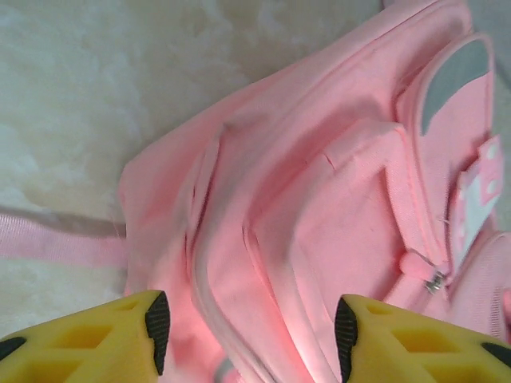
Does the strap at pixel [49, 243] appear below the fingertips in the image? no
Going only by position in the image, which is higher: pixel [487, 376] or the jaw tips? the jaw tips
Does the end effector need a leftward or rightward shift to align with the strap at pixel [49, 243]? left
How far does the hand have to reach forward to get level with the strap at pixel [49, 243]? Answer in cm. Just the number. 9.4
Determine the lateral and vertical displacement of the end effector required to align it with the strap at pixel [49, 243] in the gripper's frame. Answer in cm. 13.0 left, 4.4 down
